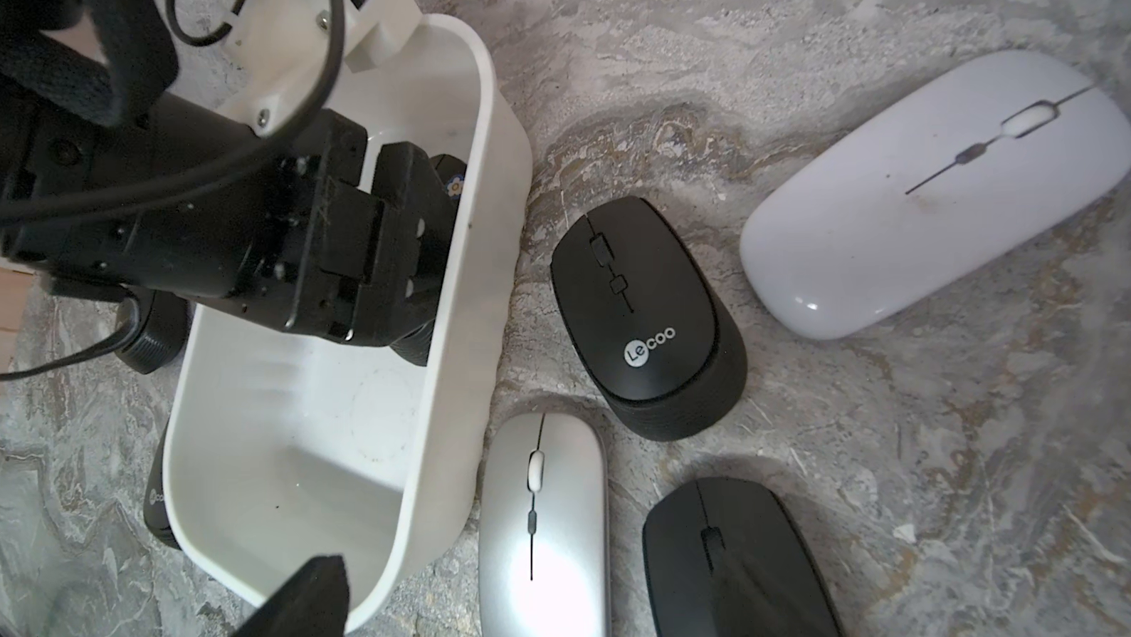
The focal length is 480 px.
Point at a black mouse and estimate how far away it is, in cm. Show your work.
Location: (653, 329)
Edges: (579, 219), (711, 424)
Apparent size = √((711 - 579)² + (424 - 219)²) = 244 px
Actual size ≈ 9.8 cm
Distance from the camera = focal length · actual size / apparent size = 480 · 9.8 / 244 = 19.3 cm
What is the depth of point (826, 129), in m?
0.194
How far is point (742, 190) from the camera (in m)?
0.204
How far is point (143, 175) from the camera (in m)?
0.127
